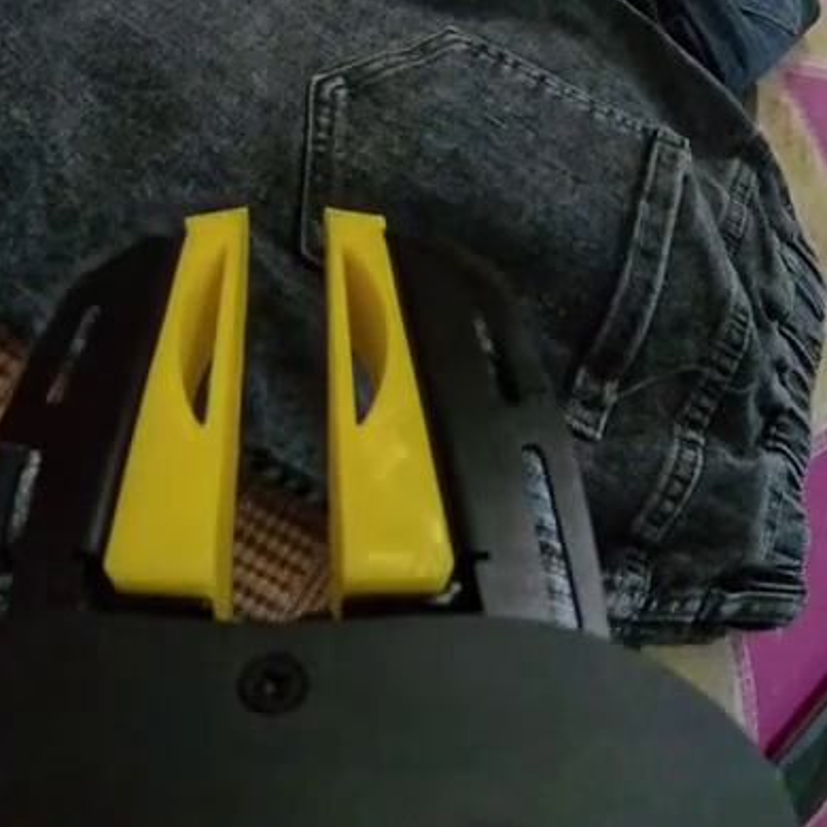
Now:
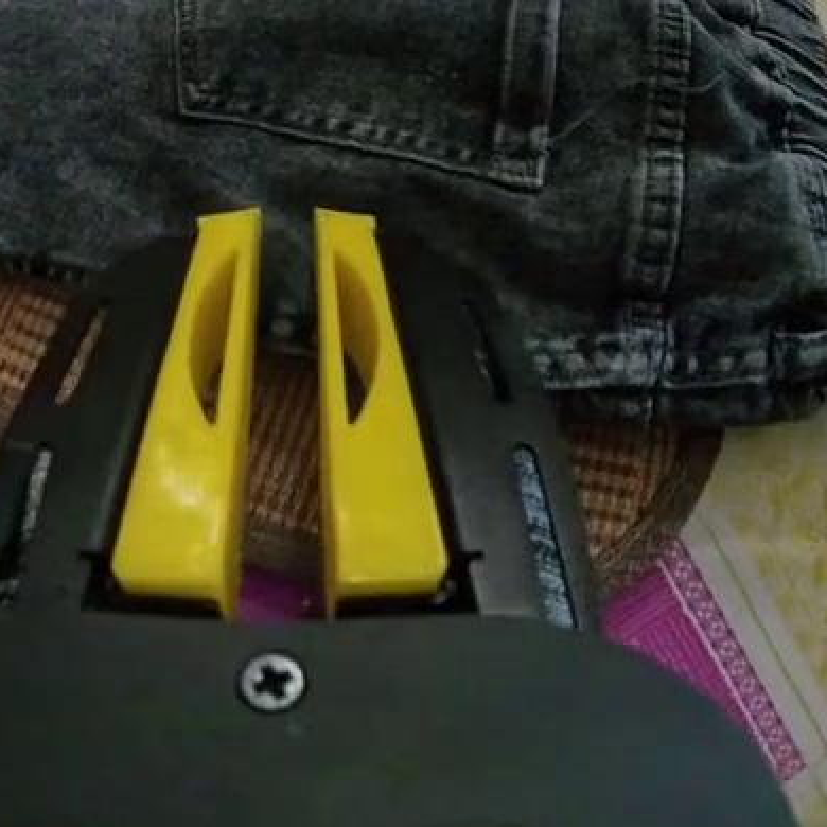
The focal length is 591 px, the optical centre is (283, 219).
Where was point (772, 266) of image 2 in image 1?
[731, 543]
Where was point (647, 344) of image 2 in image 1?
[633, 587]
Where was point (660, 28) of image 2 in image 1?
[729, 328]
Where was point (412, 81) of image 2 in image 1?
[524, 302]
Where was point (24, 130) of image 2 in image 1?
[123, 208]
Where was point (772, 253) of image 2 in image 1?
[735, 535]
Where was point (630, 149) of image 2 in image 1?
[669, 423]
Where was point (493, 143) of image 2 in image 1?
[573, 386]
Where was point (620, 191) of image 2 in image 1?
[654, 463]
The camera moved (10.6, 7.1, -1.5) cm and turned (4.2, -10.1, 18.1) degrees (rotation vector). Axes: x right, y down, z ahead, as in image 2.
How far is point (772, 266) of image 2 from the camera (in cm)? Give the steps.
In image 1: (731, 543)
Lens distortion: too large to triangulate
Depth ≈ 16.9 cm
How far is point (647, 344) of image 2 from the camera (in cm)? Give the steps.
In image 1: (633, 587)
Lens distortion: too large to triangulate
Depth ≈ 17.2 cm
